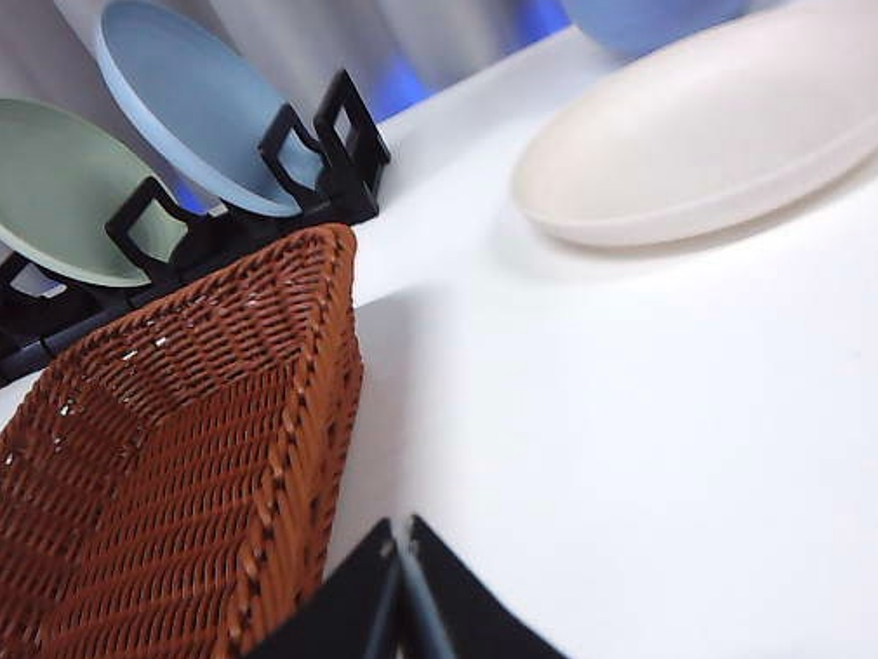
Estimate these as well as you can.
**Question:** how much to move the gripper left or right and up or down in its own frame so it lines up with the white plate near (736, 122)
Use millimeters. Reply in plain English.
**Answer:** The alignment correction needed for the white plate near (736, 122) in the gripper's own frame is 175 mm right and 53 mm up.

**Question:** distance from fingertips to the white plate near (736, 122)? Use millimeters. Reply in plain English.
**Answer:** Distance from the claw tips to the white plate near (736, 122) is estimated at 365 mm.

